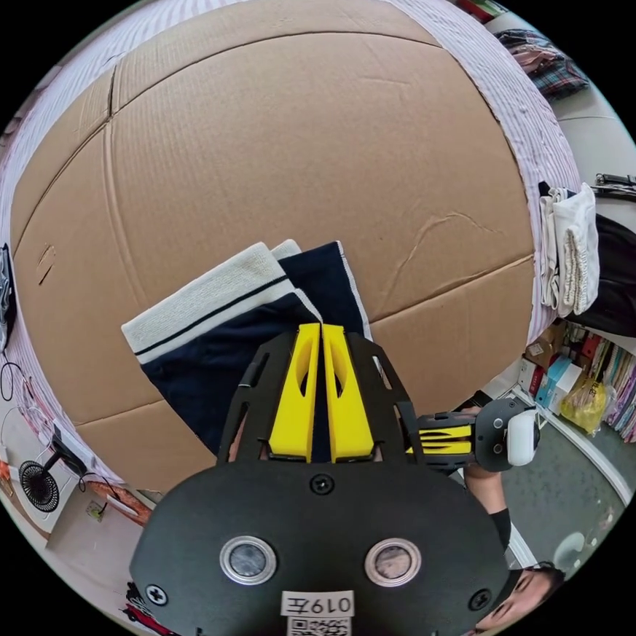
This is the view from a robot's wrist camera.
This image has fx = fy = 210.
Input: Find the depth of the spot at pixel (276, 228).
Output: 298 mm
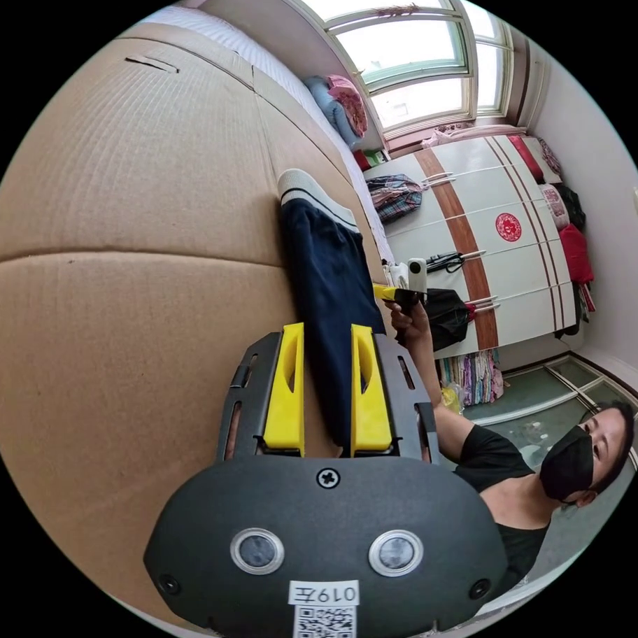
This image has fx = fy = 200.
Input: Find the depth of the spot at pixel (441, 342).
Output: 2262 mm
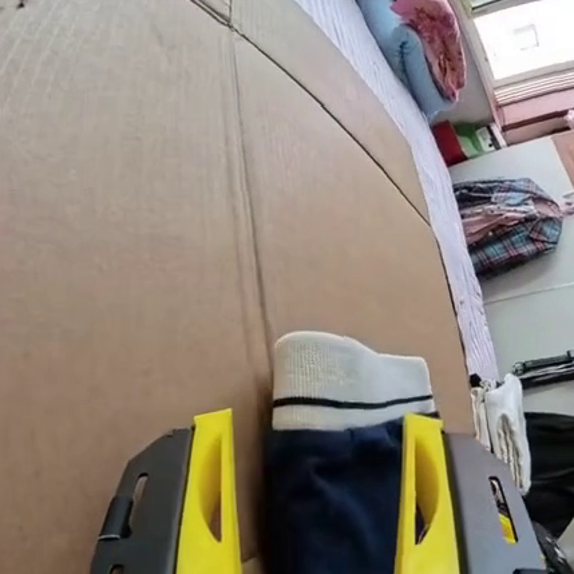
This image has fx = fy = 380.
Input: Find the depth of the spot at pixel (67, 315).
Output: 212 mm
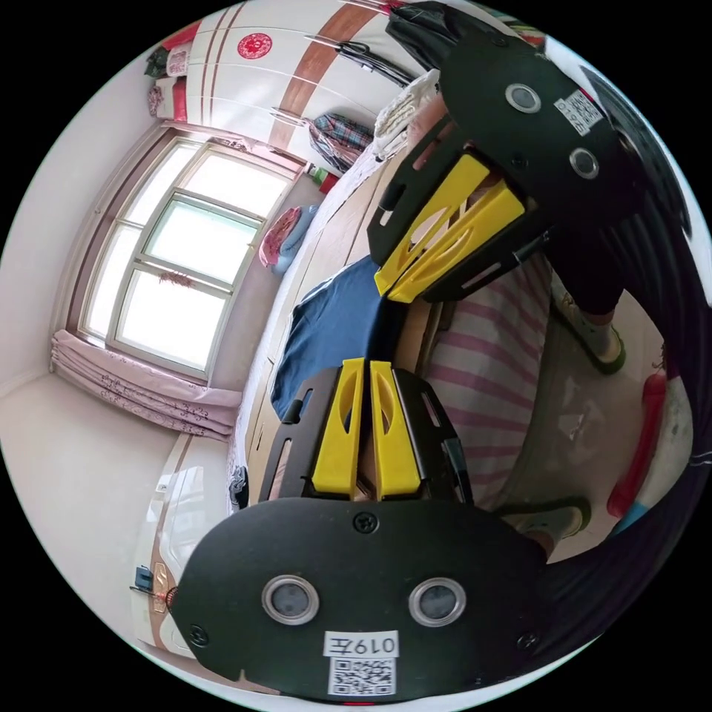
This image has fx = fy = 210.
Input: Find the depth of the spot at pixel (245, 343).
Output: 2602 mm
